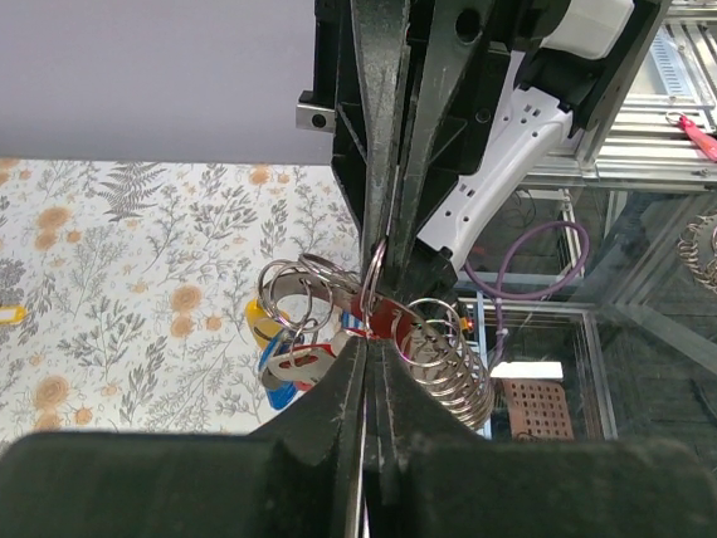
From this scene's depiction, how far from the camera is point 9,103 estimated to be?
2.551 ft

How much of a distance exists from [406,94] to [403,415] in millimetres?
102

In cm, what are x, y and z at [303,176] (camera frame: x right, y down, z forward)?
(-8.2, -13.8, 74.6)

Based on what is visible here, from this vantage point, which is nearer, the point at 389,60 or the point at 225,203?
the point at 389,60

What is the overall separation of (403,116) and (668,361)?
0.57 m

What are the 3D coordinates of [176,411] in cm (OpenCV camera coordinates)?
(-20.3, 16.0, 54.6)

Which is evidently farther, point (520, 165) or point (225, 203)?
point (225, 203)

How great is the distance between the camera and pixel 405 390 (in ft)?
0.32

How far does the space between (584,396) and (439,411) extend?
524 millimetres

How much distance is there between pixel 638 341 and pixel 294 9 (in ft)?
1.94

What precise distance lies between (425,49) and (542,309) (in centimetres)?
51.7

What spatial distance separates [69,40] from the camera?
2.237 ft

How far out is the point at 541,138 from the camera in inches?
18.58

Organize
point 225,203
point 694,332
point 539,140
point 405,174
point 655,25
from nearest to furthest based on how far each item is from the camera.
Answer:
point 405,174
point 539,140
point 655,25
point 694,332
point 225,203

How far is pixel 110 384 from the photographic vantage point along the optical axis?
22.44 inches

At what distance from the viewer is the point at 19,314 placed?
0.63 meters

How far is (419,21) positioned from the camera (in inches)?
5.87

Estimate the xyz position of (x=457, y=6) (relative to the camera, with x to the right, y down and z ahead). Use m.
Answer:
(0.029, -0.076, 0.144)

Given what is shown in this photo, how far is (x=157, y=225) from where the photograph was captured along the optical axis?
0.70 meters

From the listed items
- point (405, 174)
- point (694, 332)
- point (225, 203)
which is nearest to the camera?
point (405, 174)

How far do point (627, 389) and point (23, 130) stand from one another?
968mm

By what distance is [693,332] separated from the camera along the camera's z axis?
584mm

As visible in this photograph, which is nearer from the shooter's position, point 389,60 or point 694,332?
point 389,60
